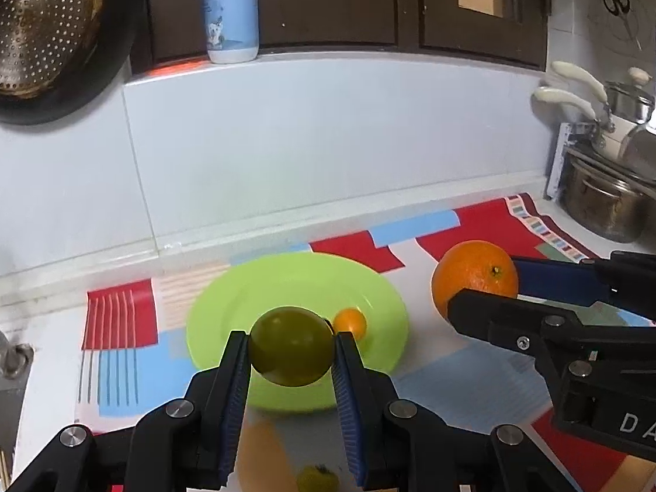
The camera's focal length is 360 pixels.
Relative position in the image: is the green plate at pixel <318, 282> right or left of the large orange at pixel <474, 263>?
left

Going from the large orange at pixel <474, 263> to the green fruit at pixel <289, 343>, what are the camera-frame left/right, up/down and forward/back distances? [cm] A rough figure will do.
left 8, down 2, back 2

Measured from the camera, is the green plate at pixel <318, 282> farther or closer than the large orange at pixel <474, 263>?
farther

From this view, does the green fruit at pixel <289, 343> appear narrower than 5 cm?
Yes

